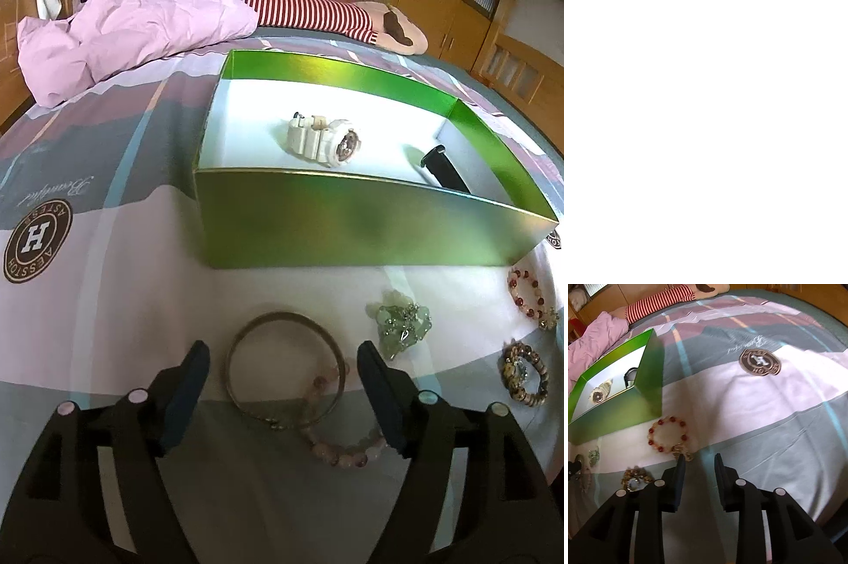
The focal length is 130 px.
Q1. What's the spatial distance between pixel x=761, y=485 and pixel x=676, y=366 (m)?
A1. 0.250 metres.

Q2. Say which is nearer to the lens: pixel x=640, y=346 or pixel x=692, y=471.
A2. Pixel x=692, y=471.

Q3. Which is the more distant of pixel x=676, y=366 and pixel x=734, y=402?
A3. Pixel x=676, y=366.

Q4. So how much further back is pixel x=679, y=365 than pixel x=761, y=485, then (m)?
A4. 0.115 metres.

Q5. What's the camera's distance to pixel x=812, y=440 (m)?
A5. 0.134 metres.

